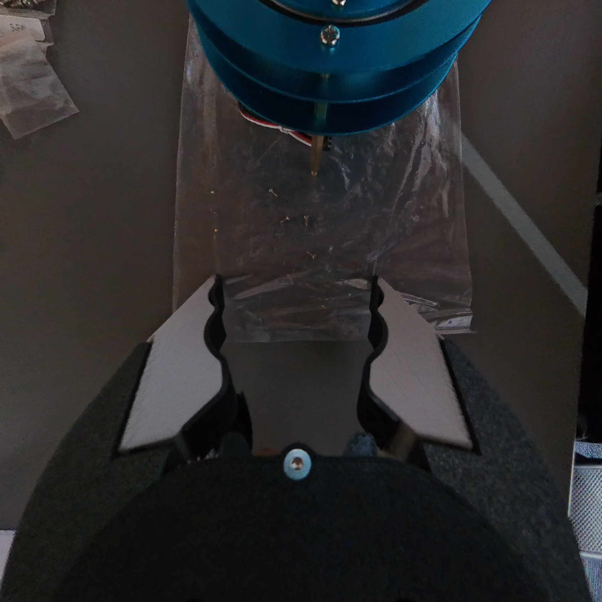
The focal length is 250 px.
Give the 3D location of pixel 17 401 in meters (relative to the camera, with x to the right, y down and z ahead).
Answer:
(-0.161, 0.057, 0.143)

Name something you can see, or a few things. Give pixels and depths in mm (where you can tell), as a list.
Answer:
- clear flat plastic bag [319, 244]
- dark tabletop [97, 228]: 151 mm

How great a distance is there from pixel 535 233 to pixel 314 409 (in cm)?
17.3

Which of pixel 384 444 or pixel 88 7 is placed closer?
pixel 384 444

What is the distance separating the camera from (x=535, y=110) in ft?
0.53

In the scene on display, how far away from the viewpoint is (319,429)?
5.76 inches

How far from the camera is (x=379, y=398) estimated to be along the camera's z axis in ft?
0.23

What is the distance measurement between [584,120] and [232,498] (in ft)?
0.90

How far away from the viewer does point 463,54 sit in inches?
6.47

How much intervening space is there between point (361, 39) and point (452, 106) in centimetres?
11.7

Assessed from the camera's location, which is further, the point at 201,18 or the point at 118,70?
the point at 118,70

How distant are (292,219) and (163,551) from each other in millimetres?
146

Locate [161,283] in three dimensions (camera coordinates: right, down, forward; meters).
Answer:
(-0.083, -0.010, 0.150)

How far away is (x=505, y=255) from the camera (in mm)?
156

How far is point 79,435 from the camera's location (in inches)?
2.37

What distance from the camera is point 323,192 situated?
15.5cm

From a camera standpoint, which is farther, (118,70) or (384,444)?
(118,70)

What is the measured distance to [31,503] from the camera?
1.93 inches
